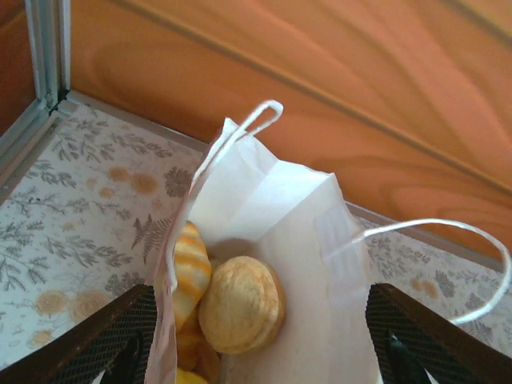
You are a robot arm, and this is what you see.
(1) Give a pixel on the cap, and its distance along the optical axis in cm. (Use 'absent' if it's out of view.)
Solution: absent
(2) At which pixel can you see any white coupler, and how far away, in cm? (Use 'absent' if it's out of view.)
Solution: absent
(3) At which pixel can you see the bag, and how far away, in cm? (Use 'absent' if it's out of view.)
Solution: (268, 196), 30 centimetres
(4) will need to grip the fake bread at (240, 305), how wide is it
Give it in cm. No need to be exact. Just the number. (Use 'absent' if it's out of view.)
Solution: 8
